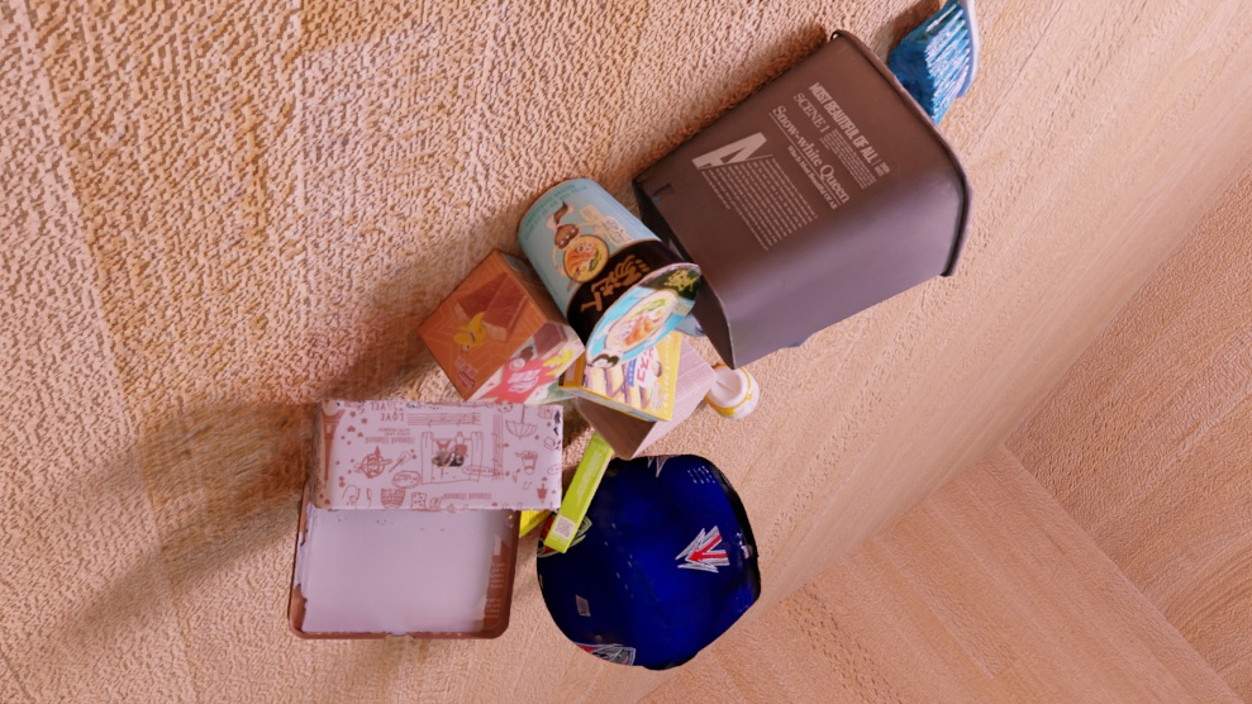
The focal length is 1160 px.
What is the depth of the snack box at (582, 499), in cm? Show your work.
Edges: (605, 440), (553, 552)
Physical span ≈ 13.4 cm
Span in pixels = √((605 − 553)² + (552 − 440)²) = 123 px
Depth = focal length × physical span / span in pixels = 1160 × 13.4 / 123 = 126.4 cm
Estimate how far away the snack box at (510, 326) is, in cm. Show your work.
Edges: (473, 269), (560, 398)
Physical span ≈ 12.4 cm
Span in pixels = √((560 − 473)² + (398 − 269)²) = 156 px
Depth = focal length × physical span / span in pixels = 1160 × 12.4 / 156 = 92.2 cm
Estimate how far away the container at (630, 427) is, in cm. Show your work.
Edges: (596, 432), (714, 370)
Physical span ≈ 13.7 cm
Span in pixels = √((714 − 596)² + (432 − 370)²) = 133 px
Depth = focal length × physical span / span in pixels = 1160 × 13.7 / 133 = 119.5 cm
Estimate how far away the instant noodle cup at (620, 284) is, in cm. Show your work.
Edges: (564, 181), (659, 341)
Physical span ≈ 14.2 cm
Span in pixels = √((659 − 564)² + (341 − 181)²) = 186 px
Depth = focal length × physical span / span in pixels = 1160 × 14.2 / 186 = 88.6 cm
